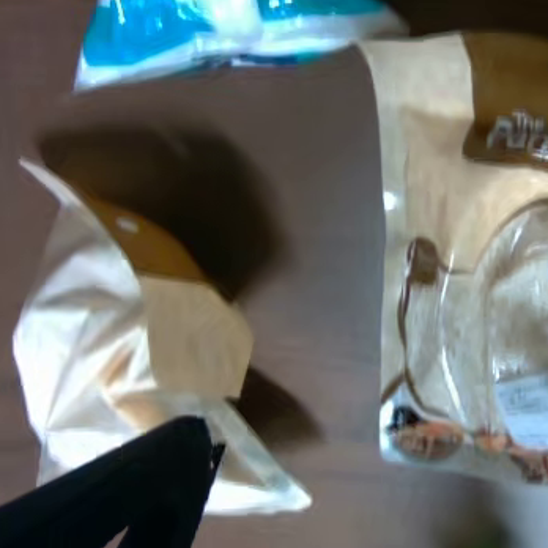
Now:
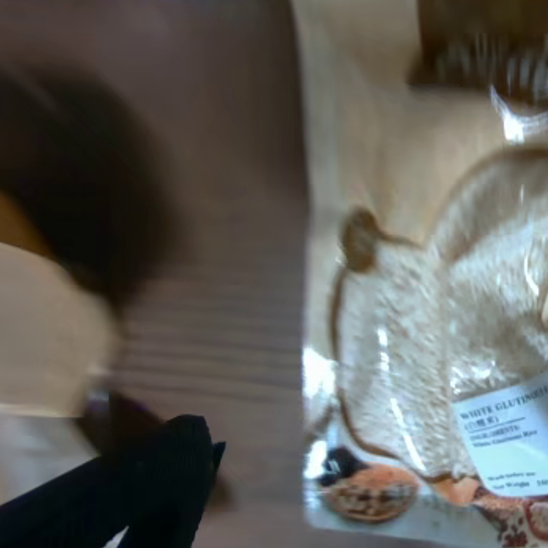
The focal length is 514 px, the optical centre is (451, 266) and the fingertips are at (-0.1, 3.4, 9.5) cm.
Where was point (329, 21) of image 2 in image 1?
[404, 100]
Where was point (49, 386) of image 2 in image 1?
[223, 377]
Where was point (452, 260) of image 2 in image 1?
[494, 279]
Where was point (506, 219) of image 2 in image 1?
[536, 251]
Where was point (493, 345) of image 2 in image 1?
[523, 343]
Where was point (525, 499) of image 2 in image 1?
[543, 452]
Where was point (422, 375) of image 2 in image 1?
[470, 362]
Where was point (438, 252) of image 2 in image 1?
[484, 273]
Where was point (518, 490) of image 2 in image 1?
[538, 445]
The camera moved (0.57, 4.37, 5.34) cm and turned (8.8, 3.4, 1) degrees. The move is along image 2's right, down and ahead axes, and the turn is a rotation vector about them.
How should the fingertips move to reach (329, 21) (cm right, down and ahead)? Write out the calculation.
Same point in image 1: (404, 100)
Lens distortion: small
With the camera's turn undone = (404, 100) rotated by (-8.8, -3.4, -1) degrees = (373, 184)
Shift in y = 184 − 21 = 163 px
Pixels from centre = 184 − 266 = -82 px
Depth = (focal length × move down − pixels from centre × move ahead) ÷ shift = (514 × 4.37 − (-82) × 5.34) ÷ 163 = (2246.18 − (-437.88)) ÷ 163 = 2684.06 ÷ 163 = 16.5 cm
Right of the camera ≈ -4.0 cm
Down from the camera ≈ -8.0 cm
Offset = (right, down, depth) − fingertips = (-4.0, -8.0, 16.5) − (-0.1, 3.4, 9.5) = (-3.9, -11.4, 7.0) cm
Between the fingers? no
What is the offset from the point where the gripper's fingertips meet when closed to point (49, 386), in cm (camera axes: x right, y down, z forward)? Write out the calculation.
Same point in image 1: (223, 377)
Lens distortion: small
With the camera's turn undone = (223, 377) rotated by (-8.8, -3.4, -1) degrees = (176, 473)
Shift in x = 176 − 49 = 127 px
Pixels from centre = 176 − 451 = -275 px
Depth = (focal length × move right − pixels from centre × move ahead) ÷ shift = (514 × 0.57 − (-275) × 5.34) ÷ 127 = (292.98 − (-1468.5)) ÷ 127 = 1761.48 ÷ 127 = 13.9 cm
Right of the camera ≈ -11.1 cm
Down from the camera ≈ 3.3 cm
Offset = (right, down, depth) − fingertips = (-11.1, 3.3, 13.9) − (-0.1, 3.4, 9.5) = (-11.0, -0.1, 4.4) cm
Between the fingers? no
